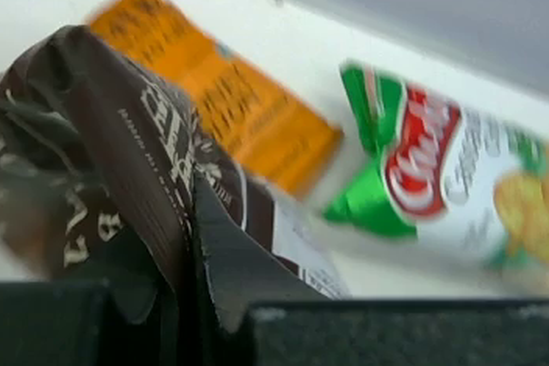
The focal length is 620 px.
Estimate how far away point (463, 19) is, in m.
0.66
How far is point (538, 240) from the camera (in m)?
0.48
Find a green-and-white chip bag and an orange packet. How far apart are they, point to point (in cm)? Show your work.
Green-and-white chip bag: at (474, 183), depth ≈ 49.4 cm
Orange packet: at (225, 97), depth ≈ 55.8 cm
Gap across the image ≈ 21.0 cm
Depth gap = 55.8 - 49.4 = 6.4 cm
Distance = √(gap across the image² + depth gap²) = √(21.0² + 6.4²) = 22.0 cm
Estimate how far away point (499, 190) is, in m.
0.49
